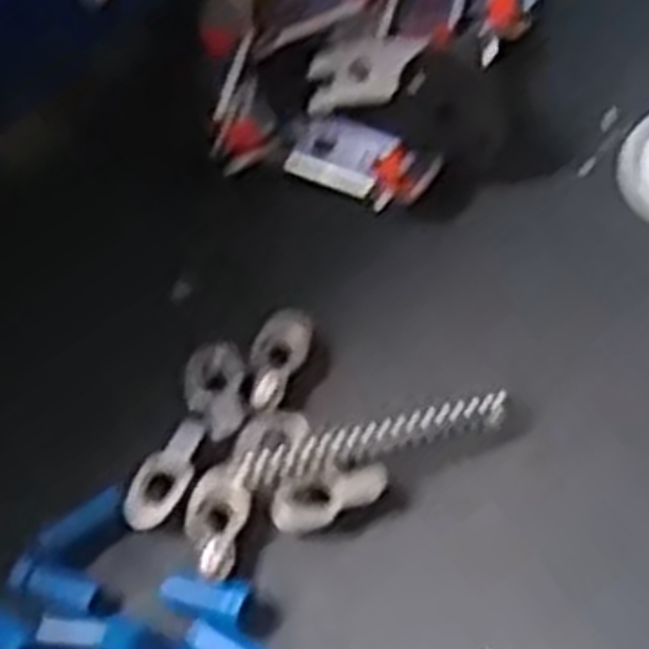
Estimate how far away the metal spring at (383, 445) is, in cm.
39.0
